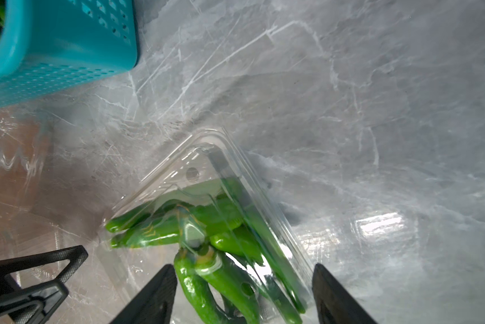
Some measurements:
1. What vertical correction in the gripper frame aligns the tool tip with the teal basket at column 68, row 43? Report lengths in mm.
Move 100 mm up.
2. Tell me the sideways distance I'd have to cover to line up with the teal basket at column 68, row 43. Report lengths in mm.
I'd say 122 mm to the left.
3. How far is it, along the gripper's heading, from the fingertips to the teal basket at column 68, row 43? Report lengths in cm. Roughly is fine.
Approximately 9 cm.
